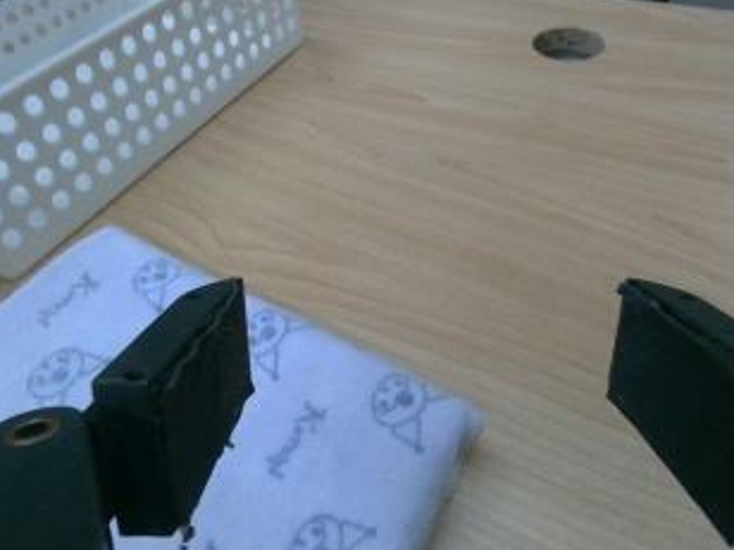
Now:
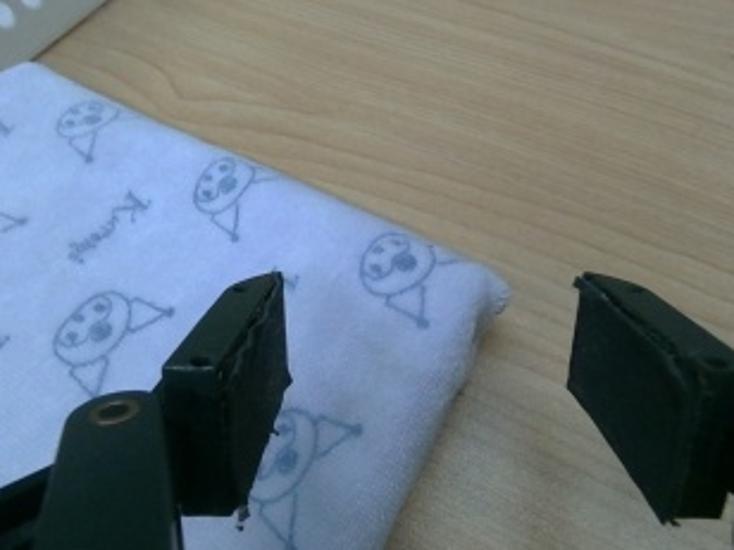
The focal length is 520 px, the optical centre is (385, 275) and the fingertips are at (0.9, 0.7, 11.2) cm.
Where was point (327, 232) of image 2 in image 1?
[346, 373]
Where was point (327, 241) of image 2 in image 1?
[347, 381]
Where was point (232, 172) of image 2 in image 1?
[271, 322]
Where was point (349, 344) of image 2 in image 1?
[364, 465]
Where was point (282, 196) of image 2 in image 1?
[311, 343]
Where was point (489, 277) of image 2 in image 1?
[468, 409]
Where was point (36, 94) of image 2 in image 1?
[116, 254]
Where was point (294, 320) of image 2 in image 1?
[323, 445]
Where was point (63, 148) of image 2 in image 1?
[138, 300]
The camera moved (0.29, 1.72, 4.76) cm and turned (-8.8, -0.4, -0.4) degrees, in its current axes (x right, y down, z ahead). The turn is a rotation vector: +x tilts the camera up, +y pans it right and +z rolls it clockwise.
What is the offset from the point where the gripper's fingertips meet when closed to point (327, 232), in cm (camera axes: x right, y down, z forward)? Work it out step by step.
Same point in image 1: (346, 373)
Lens distortion: small
Without the rotation = (346, 373) rotated by (8.8, 0.4, 0.4) degrees = (350, 292)
Shift in y = 292 − 232 = 60 px
Pixels from centre = 292 − 275 = 17 px
Depth = (focal length × move down − pixels from centre × move ahead) ÷ shift = (520 × 1.72 − 17 × 4.76) ÷ 60 = (894.4 − 80.92) ÷ 60 = 813.48 ÷ 60 = 13.6 cm
Right of the camera = (x − centre x) × depth ÷ focal length = (327 − 385) × 13.6 ÷ 520 = -1.5 cm
Down from the camera = (y − centre y) × depth ÷ focal length = (232 − 275) × 13.6 ÷ 520 = -1.1 cm
From the fingertips = (right, down, depth) − fingertips = (-1.5, -1.1, 13.6) − (0.9, 0.7, 11.2) = (-2.4, -1.8, 2.4) cm
Between the fingers? no
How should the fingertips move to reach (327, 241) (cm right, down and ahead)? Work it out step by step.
Same point in image 1: (347, 381)
Lens distortion: small
Without the rotation = (347, 381) rotated by (8.8, 0.4, 0.4) degrees = (351, 299)
Shift in y = 299 − 241 = 58 px
Pixels from centre = 299 − 275 = 24 px
Depth = (focal length × move down − pixels from centre × move ahead) ÷ shift = (520 × 1.72 − 24 × 4.76) ÷ 58 = (894.4 − 114.24) ÷ 58 = 780.16 ÷ 58 = 13.5 cm
Right of the camera = (x − centre x) × depth ÷ focal length = (327 − 385) × 13.5 ÷ 520 = -1.5 cm
Down from the camera = (y − centre y) × depth ÷ focal length = (241 − 275) × 13.5 ÷ 520 = -0.9 cm
From the fingertips = (right, down, depth) − fingertips = (-1.5, -0.9, 13.5) − (0.9, 0.7, 11.2) = (-2.4, -1.6, 2.3) cm
Between the fingers? no
